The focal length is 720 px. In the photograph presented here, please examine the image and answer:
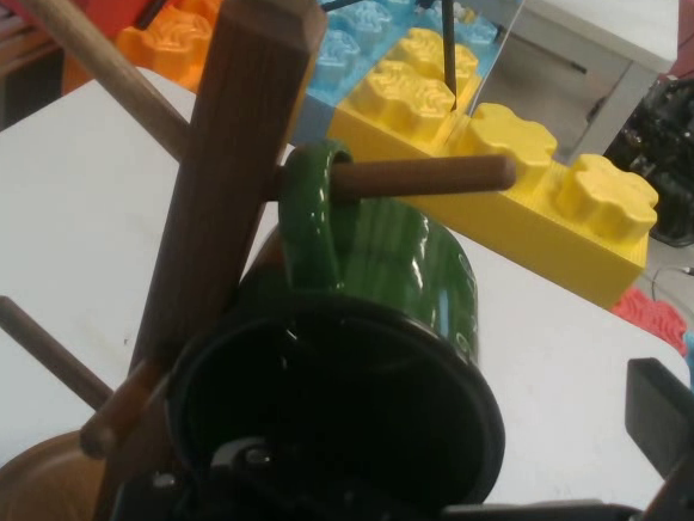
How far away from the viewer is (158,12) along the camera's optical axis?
796 millimetres

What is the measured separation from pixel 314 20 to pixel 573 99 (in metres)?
2.44

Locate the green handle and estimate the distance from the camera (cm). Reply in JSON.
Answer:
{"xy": [309, 218], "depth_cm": 15.5}

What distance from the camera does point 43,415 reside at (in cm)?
40.7

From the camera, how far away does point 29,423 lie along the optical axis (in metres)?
0.40

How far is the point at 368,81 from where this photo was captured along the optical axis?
89.3 centimetres

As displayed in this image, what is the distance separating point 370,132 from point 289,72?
0.75m

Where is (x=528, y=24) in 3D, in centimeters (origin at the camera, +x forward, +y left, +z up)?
(123.3, -30.4, 39.7)

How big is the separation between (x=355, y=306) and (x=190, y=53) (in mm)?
702

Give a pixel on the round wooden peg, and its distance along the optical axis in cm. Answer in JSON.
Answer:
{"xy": [431, 173], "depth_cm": 15.7}

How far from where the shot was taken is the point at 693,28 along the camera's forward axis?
2451 mm

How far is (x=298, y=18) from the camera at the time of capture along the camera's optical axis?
14.4cm

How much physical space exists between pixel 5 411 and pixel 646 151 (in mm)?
1758

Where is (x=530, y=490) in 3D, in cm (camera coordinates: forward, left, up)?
(48.4, -12.2, -15.3)

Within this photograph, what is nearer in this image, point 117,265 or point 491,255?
point 117,265

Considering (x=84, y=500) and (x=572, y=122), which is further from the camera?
(x=572, y=122)

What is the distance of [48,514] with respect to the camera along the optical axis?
33.5 centimetres

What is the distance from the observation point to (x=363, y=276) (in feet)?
0.55

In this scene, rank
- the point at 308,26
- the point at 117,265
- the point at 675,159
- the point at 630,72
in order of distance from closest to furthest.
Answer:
1. the point at 308,26
2. the point at 117,265
3. the point at 630,72
4. the point at 675,159
